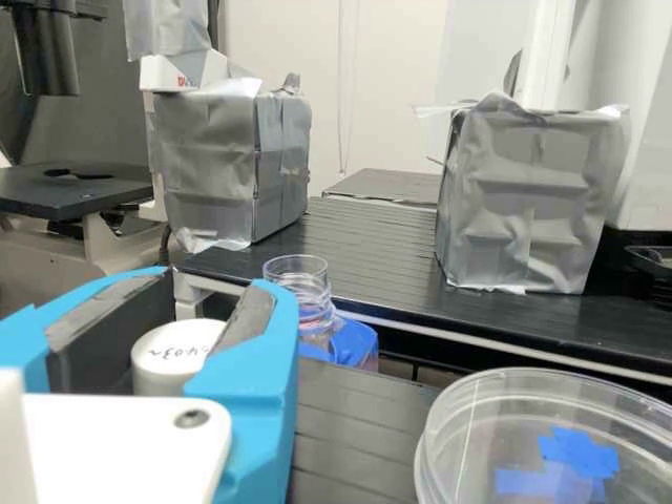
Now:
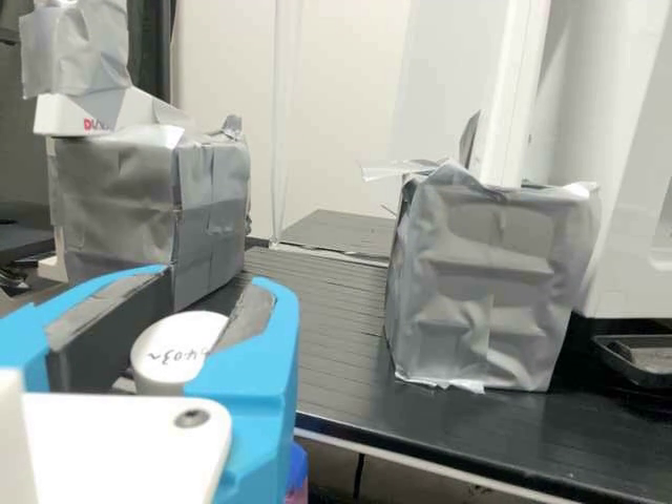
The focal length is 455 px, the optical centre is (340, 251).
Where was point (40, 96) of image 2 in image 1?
[143, 57]
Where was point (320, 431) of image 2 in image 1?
[387, 317]
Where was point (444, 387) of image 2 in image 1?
[490, 290]
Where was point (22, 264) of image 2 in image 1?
[126, 207]
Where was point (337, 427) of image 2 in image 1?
[401, 314]
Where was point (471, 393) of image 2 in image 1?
[514, 295]
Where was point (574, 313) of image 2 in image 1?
[608, 226]
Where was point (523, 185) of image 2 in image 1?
[561, 111]
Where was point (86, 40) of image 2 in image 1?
[178, 7]
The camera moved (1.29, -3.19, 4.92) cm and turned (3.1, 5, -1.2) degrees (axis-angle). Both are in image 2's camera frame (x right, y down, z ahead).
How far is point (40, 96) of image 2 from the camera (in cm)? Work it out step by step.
In image 1: (143, 57)
Lens distortion: small
Corrected for the turn = (143, 57) rotated by (-3.1, -5, 1.2) degrees = (103, 73)
Parallax in x = 103 - 40 = 63 px
Pixels from centre = 103 - 340 = -237 px
Depth = (focal length × move right - pixels from centre × move ahead) / parallax = (455 × 1.29 - (-237) × 4.92) / 63 = (586.95 - (-1166.04)) / 63 = 1752.99 / 63 = 27.8 cm
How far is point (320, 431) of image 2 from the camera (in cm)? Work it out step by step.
In image 1: (387, 317)
Lens distortion: small
Corrected for the turn = (387, 317) rotated by (-3.1, -5, 1.2) degrees = (346, 343)
Parallax in y = 343 - 431 = -88 px
Pixels from centre = 343 - 251 = 92 px
Depth = (focal length × move down - pixels from centre × move ahead) / parallax = (455 × (-3.19) - 92 × 4.92) / (-88) = (-1451.45 - 452.64) / (-88) = -1904.09 / (-88) = 21.6 cm
